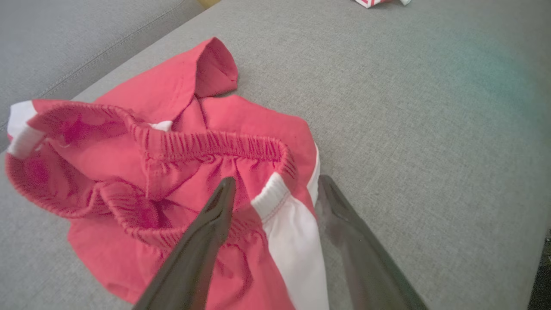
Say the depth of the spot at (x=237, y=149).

Relative to the camera, the spot at (x=237, y=149) sits at a depth of 12.6 cm.

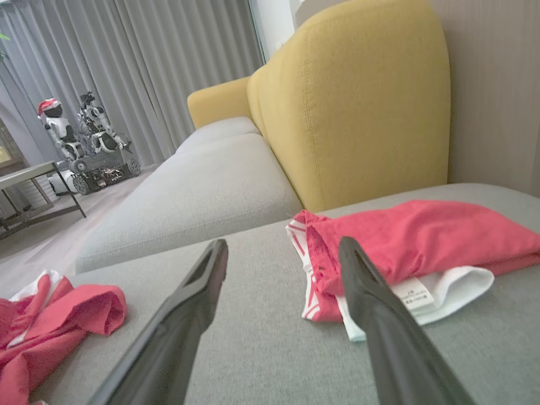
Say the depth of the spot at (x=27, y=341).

Relative to the camera, the spot at (x=27, y=341) sits at a depth of 26.1 cm.

